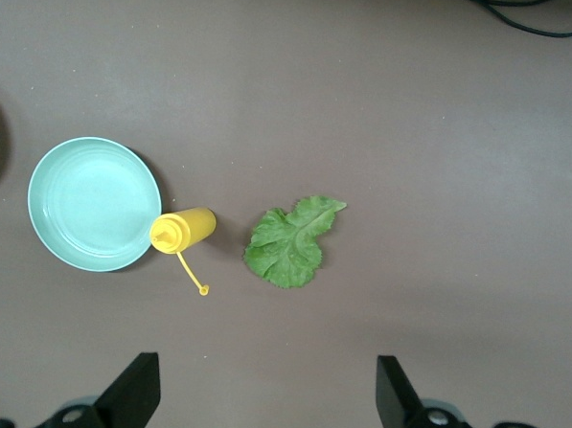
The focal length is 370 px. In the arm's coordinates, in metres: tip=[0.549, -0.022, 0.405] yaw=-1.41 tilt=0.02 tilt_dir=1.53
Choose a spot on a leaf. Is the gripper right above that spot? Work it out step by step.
Leaf: at (284, 253)
Going straight down, the gripper lands at: (292, 239)
Gap right in the picture ≈ -0.013 m
Gap up in the picture ≈ -0.021 m
Picture right, in the arm's axes = (cos(yaw), sin(yaw)) = (cos(-1.41), sin(-1.41)) = (0.160, -0.987)
Picture up, in the arm's axes = (-sin(yaw), cos(yaw)) = (0.987, 0.160)
Move = gap right × picture right + gap up × picture up = -0.013 × (0.160, -0.987) + (-0.021) × (0.987, 0.160) = (-0.023, 0.009) m
New position = tip + move = (0.549, -0.022) + (-0.023, 0.009) = (0.526, -0.013) m
Length of the move = √((-0.023)² + 0.009²) = 0.025 m
Lined up (within 0.02 m)? 0.025 ≥ 0.02, so no
